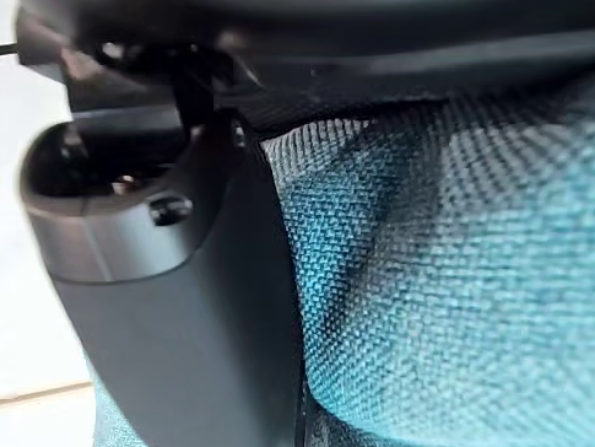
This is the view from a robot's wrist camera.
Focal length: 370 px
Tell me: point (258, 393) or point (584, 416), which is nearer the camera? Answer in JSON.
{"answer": "point (584, 416)"}
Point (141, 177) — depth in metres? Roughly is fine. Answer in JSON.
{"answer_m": 0.06}
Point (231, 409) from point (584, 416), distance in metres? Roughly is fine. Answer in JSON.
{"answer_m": 0.06}
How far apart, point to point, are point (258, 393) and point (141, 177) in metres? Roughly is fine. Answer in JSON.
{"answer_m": 0.04}
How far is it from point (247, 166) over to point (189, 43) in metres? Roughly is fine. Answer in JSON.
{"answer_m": 0.02}
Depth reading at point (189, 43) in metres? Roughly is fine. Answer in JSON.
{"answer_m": 0.05}
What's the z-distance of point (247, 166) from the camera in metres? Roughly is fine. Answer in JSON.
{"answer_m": 0.07}
